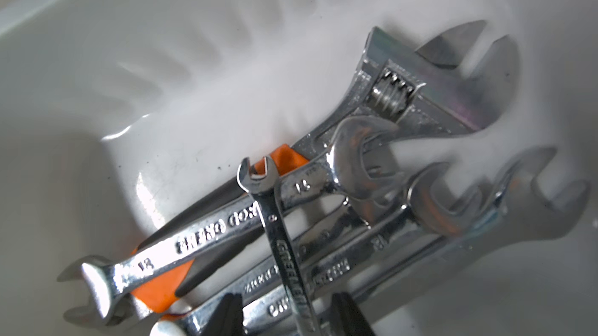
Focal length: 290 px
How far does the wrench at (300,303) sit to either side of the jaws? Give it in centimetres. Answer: 0.9 cm to the right
